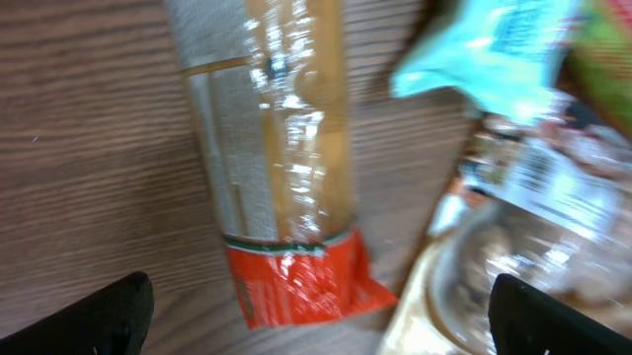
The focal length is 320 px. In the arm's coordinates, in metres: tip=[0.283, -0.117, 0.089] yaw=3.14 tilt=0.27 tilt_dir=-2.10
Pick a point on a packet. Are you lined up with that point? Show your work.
Packet: at (264, 73)
Where the gripper would land: (299, 230)
Error right in the picture ≈ -0.014 m
Error up in the picture ≈ 0.066 m
Picture right, in the arm's axes = (cos(yaw), sin(yaw)) = (cos(3.14), sin(3.14)) = (-1.000, 0.002)
Picture up, in the arm's axes = (-sin(yaw), cos(yaw)) = (-0.002, -1.000)
Move = error right × picture right + error up × picture up = -0.014 × (-1.000, 0.002) + 0.066 × (-0.002, -1.000) = (0.014, -0.066) m
Goal = tip + move = (0.283, -0.117) + (0.014, -0.066) = (0.297, -0.183) m
Distance to move = √(0.014² + (-0.066)²) = 0.067 m
Lined up (within 0.02 m)? 0.067 ≥ 0.02, so no
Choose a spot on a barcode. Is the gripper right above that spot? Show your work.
Barcode: at (538, 164)
Where the gripper would land: (299, 230)
Error right in the picture ≈ 0.133 m
Error up in the picture ≈ 0.024 m
Picture right, in the arm's axes = (cos(yaw), sin(yaw)) = (cos(3.14), sin(3.14)) = (-1.000, 0.002)
Picture up, in the arm's axes = (-sin(yaw), cos(yaw)) = (-0.002, -1.000)
Move = error right × picture right + error up × picture up = 0.133 × (-1.000, 0.002) + 0.024 × (-0.002, -1.000) = (-0.133, -0.024) m
Goal = tip + move = (0.283, -0.117) + (-0.133, -0.024) = (0.150, -0.141) m
Distance to move = √((-0.133)² + (-0.024)²) = 0.135 m
Lined up (within 0.02 m)? 0.135 ≥ 0.02, so no
